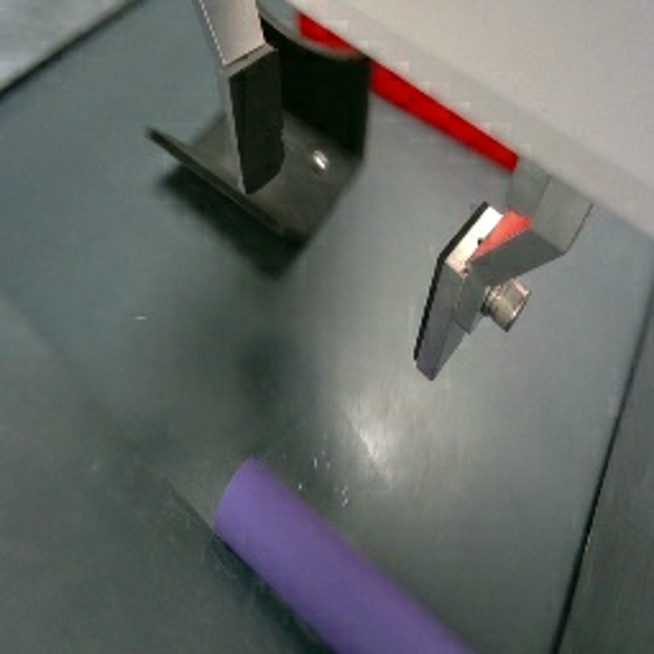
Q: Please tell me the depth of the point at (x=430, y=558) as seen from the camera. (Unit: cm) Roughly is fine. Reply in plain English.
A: The point at (x=430, y=558) sits about 20 cm away.
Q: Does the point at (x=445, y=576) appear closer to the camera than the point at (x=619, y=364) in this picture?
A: Yes
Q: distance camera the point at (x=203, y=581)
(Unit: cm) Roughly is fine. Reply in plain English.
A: I'd estimate 18 cm.
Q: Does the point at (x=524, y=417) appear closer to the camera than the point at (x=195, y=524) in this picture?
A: No
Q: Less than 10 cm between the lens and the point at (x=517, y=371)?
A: No
